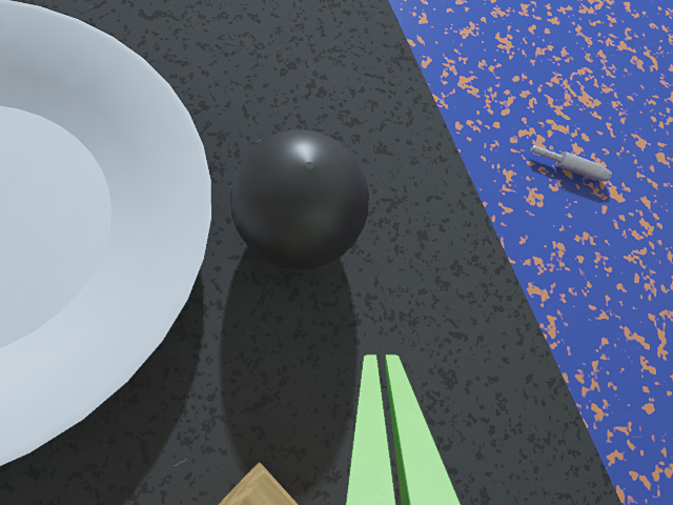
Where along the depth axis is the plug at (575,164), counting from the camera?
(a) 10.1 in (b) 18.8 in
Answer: (a)
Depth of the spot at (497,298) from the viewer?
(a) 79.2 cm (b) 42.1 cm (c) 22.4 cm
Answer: (c)
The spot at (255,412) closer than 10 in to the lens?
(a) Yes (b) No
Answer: (a)
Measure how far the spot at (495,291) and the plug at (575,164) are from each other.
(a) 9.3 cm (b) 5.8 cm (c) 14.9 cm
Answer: (a)
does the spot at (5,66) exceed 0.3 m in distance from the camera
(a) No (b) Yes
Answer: (a)
